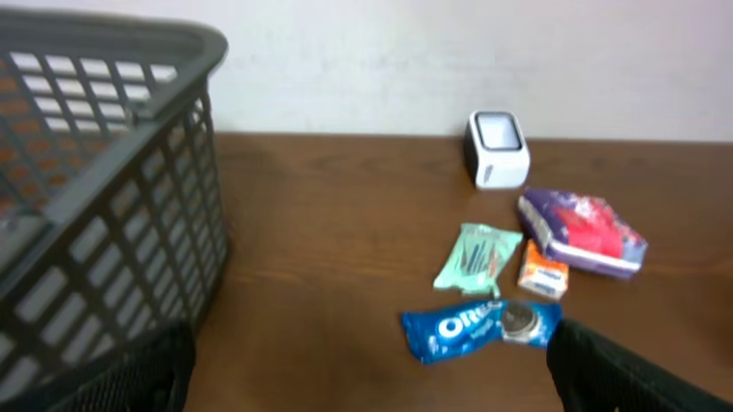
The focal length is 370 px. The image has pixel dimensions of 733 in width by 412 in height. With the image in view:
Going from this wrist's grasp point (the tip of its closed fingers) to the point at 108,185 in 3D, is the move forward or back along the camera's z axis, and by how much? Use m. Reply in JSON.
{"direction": "forward", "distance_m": 0.104}

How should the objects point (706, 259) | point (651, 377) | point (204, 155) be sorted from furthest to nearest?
point (706, 259), point (204, 155), point (651, 377)

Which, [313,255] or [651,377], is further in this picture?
[313,255]

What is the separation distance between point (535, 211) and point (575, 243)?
7.6 centimetres

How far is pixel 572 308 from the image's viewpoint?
46.7 cm

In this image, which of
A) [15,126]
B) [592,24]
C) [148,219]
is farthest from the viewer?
[592,24]

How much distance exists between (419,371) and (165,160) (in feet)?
1.054

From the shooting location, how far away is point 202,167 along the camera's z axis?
1.109 feet

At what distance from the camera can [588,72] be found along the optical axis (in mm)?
669

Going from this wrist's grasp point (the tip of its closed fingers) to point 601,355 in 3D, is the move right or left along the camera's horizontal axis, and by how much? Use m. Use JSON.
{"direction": "right", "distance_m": 0.048}

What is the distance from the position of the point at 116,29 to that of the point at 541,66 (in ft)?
2.076

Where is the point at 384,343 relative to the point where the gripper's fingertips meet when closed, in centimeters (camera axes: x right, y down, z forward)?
(1.8, 12.2, 32.6)

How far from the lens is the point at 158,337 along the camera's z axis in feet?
0.275

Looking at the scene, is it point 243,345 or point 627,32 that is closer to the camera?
point 243,345

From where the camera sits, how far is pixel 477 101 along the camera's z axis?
69.7 centimetres

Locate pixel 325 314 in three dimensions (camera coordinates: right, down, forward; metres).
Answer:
(-0.052, 0.128, 0.444)

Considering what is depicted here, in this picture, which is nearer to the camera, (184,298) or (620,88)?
(184,298)

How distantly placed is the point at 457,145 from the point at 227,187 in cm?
42.6

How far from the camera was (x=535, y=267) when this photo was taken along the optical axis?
472 millimetres

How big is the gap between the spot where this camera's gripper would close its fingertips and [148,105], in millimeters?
218

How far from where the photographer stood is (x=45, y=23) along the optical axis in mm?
349

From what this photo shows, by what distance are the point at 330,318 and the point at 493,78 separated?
0.506m

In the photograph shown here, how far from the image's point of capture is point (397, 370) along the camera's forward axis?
0.400m

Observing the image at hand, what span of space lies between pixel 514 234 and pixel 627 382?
47.9cm

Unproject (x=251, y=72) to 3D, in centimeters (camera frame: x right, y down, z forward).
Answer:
(-20.4, -23.2, 64.3)

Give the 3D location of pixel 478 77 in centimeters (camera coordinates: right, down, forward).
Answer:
(19.6, -23.2, 66.6)

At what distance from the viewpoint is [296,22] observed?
592mm
